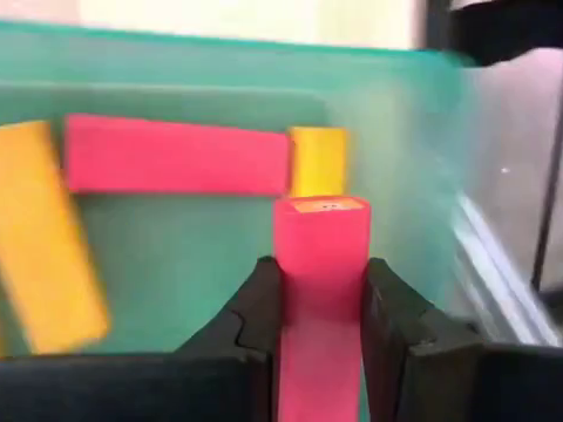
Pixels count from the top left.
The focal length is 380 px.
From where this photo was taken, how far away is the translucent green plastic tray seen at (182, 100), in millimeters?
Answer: ~135 millimeters
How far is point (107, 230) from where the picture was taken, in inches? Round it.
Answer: ~5 inches
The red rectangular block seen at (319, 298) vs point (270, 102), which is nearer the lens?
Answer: the red rectangular block seen at (319, 298)
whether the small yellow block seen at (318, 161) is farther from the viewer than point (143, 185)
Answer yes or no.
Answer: yes
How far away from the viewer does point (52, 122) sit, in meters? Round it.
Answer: ~0.12 meters
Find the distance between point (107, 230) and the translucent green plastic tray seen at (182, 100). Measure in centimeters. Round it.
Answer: ~5 centimeters
